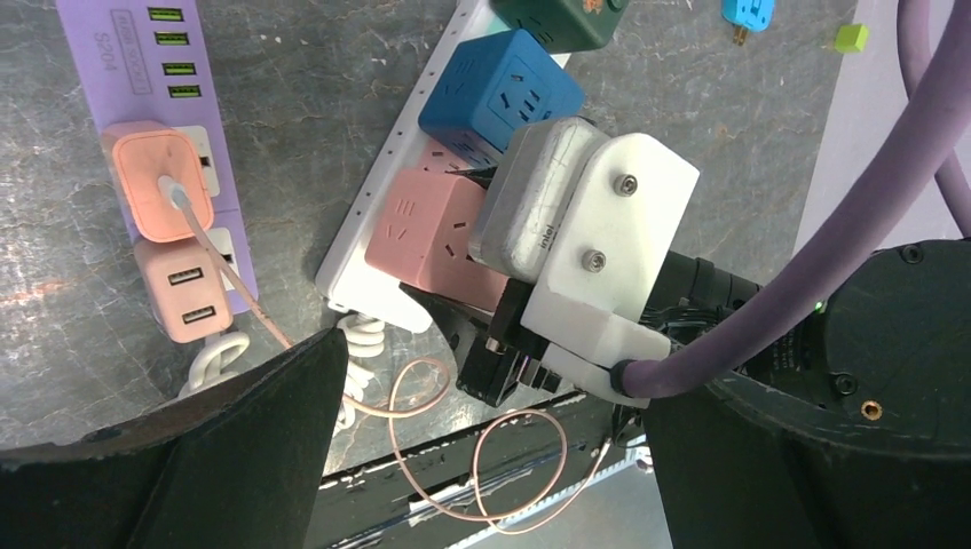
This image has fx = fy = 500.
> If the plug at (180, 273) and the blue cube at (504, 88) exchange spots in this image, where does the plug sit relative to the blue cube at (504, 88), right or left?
Right
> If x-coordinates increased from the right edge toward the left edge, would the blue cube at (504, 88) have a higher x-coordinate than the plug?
No
